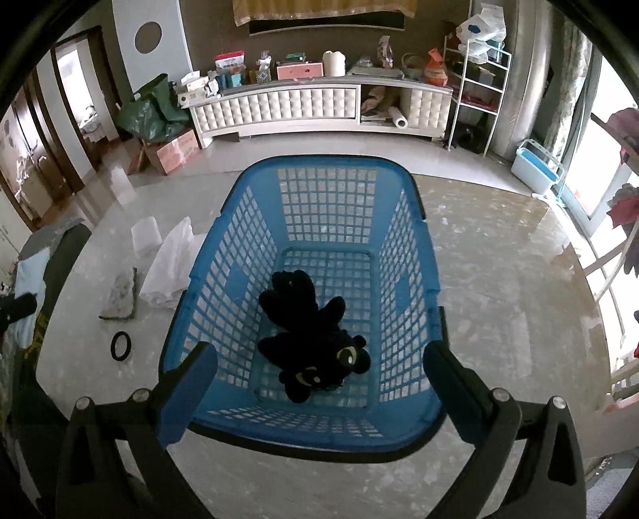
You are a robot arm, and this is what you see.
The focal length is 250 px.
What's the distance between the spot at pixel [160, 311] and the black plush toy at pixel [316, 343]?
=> Approximately 24.4 cm
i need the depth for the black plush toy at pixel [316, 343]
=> Approximately 20.2 cm
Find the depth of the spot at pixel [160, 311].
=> Approximately 29.4 cm
